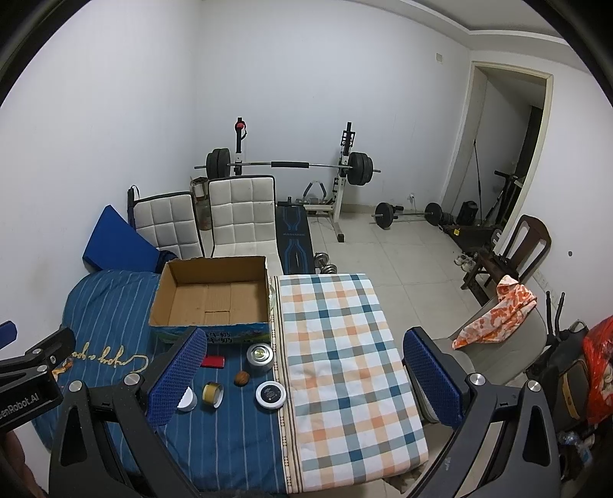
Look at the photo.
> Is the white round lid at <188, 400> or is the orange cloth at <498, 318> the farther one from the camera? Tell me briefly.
Probably the orange cloth.
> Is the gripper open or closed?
Open
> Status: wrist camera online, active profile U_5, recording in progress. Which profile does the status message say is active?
U_5
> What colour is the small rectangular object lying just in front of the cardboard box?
Red
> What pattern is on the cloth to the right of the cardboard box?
It has a checked pattern of crossing coloured bands on white.
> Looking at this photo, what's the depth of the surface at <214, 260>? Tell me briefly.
Estimated at 28.8 in.
